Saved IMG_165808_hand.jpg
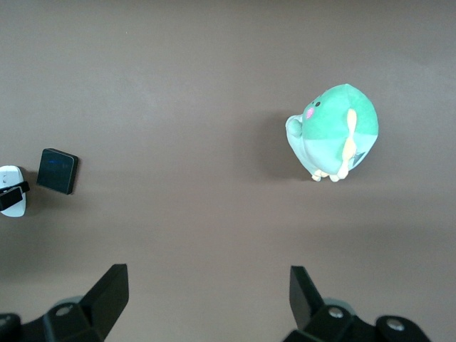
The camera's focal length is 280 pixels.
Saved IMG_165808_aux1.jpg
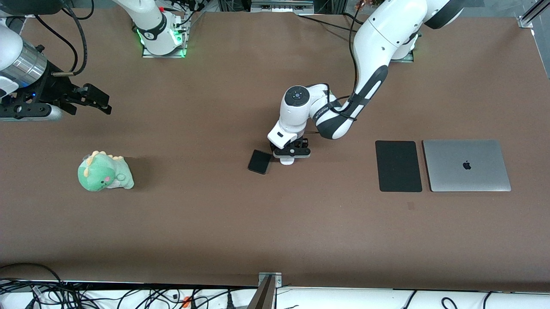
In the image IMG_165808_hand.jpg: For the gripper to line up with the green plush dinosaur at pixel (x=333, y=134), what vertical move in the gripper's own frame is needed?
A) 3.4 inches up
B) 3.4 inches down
A
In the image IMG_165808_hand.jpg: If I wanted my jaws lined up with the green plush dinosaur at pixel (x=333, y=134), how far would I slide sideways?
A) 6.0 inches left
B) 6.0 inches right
B
